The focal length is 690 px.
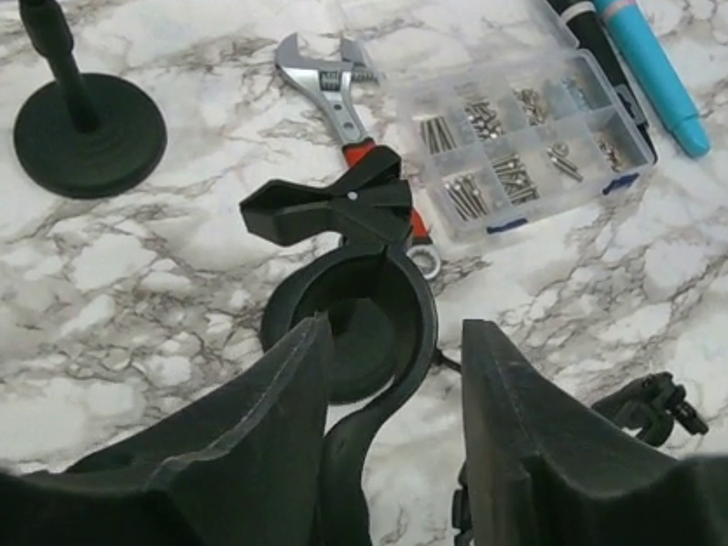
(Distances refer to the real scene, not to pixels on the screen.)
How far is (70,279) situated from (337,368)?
0.670 ft

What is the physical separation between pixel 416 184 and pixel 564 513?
0.537 meters

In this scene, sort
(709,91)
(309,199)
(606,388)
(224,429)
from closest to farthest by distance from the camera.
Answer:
(224,429)
(309,199)
(606,388)
(709,91)

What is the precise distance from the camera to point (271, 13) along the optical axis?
632mm

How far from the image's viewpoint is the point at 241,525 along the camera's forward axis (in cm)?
8.2

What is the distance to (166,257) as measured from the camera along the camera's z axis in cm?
53.1

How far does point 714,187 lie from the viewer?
0.622 meters

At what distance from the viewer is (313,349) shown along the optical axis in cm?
13.0

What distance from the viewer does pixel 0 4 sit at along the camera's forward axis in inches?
23.57

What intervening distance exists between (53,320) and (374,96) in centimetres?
31.5

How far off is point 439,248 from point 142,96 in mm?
270

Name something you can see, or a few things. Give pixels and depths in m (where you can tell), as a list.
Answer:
- black microphone (583, 16): 0.635 m
- clip (353, 327): 0.510 m
- clear screw box (514, 147)

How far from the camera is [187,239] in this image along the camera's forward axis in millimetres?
538

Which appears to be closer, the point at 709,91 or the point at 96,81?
the point at 96,81

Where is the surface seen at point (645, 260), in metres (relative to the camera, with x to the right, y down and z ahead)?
(0.248, -0.011, 0.582)

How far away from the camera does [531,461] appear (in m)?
0.074

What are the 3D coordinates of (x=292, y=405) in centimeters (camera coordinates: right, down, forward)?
(-1.1, 2.1, 11.0)

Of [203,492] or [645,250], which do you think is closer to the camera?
[203,492]
